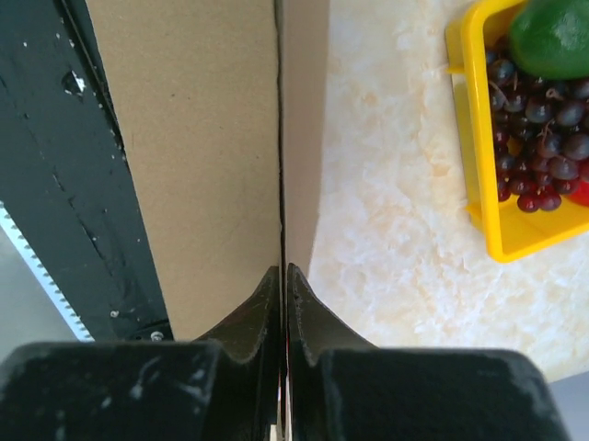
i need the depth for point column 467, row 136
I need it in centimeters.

About 35.3 cm.

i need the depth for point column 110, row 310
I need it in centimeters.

About 38.0 cm.

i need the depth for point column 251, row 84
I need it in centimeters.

About 13.5 cm.

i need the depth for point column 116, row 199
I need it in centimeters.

About 33.4 cm.

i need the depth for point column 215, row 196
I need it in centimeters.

About 14.7 cm.

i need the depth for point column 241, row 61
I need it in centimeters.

About 13.2 cm.

